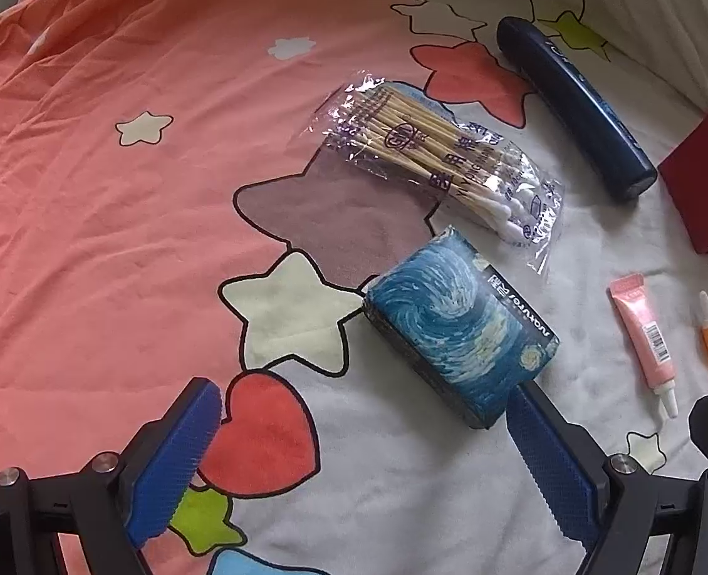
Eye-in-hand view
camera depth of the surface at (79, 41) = 20 cm
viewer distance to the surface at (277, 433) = 13 cm
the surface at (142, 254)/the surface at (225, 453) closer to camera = the surface at (225, 453)
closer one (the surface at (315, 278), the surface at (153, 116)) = the surface at (315, 278)
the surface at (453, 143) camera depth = 17 cm
